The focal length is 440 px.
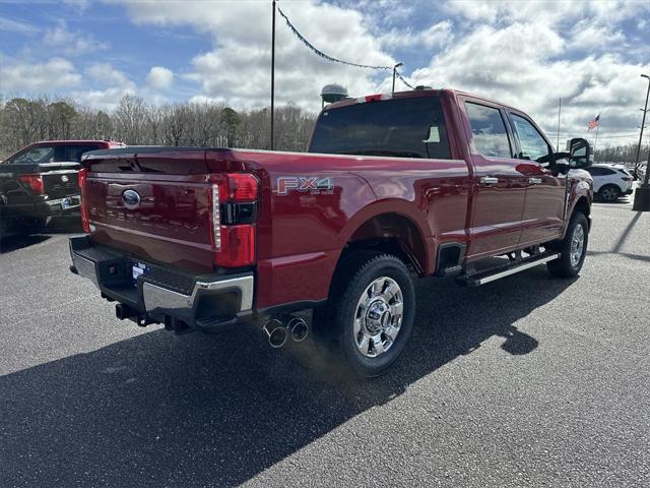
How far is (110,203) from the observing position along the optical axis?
10.1 feet

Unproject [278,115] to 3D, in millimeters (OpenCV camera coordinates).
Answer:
(-5985, -16639, 57562)

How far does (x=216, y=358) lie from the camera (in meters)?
3.50

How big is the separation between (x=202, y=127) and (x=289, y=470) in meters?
51.1

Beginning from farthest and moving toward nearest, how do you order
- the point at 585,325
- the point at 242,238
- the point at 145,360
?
the point at 585,325
the point at 145,360
the point at 242,238

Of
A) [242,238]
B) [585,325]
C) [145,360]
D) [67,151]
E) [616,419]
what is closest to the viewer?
[242,238]

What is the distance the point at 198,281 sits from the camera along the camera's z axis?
7.28 ft

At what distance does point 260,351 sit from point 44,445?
62.4 inches

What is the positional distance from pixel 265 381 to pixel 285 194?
4.83 feet

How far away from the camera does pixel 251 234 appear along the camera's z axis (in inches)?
89.7

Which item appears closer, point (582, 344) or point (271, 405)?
point (271, 405)

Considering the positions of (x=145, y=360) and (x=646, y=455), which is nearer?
(x=646, y=455)

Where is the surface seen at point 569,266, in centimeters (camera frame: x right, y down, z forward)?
(322, 30, 586)

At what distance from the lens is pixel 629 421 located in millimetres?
2711

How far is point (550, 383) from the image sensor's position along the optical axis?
10.4 ft

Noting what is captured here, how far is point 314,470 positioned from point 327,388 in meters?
0.79

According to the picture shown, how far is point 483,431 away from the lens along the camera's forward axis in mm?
2602

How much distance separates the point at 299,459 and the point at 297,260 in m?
1.06

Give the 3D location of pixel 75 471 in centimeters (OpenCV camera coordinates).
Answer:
(-125, 114, 223)

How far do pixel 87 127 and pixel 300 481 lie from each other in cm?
5469

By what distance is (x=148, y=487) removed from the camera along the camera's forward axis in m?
2.13

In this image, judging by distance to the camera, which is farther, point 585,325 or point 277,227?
point 585,325

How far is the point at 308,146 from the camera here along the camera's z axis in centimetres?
473
